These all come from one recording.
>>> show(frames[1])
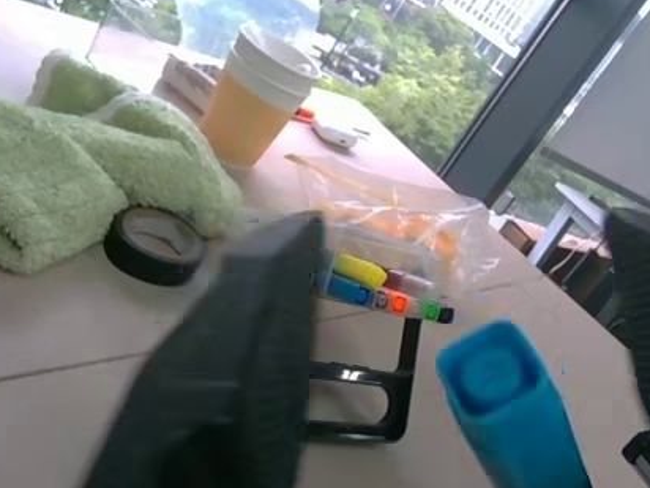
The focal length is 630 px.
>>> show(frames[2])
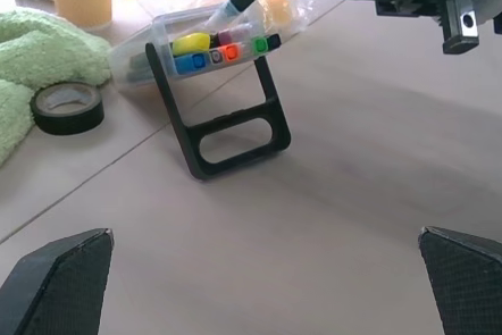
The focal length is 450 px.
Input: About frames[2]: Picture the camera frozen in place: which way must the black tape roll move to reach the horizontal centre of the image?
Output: right
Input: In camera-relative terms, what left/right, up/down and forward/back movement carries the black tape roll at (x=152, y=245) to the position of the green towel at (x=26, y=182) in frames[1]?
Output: left by 3.5cm; up by 3.2cm; back by 5.4cm
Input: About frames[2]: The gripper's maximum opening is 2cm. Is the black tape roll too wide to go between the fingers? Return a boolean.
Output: true
